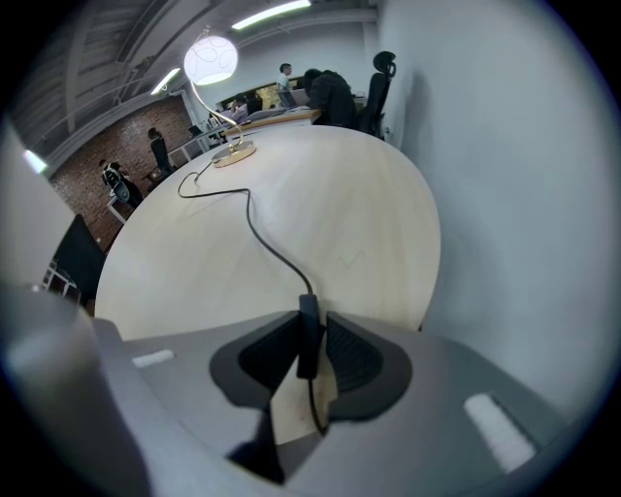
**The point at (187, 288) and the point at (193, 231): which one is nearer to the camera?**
point at (187, 288)

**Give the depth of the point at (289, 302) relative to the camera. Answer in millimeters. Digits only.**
134

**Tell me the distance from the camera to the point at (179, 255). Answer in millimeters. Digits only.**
191

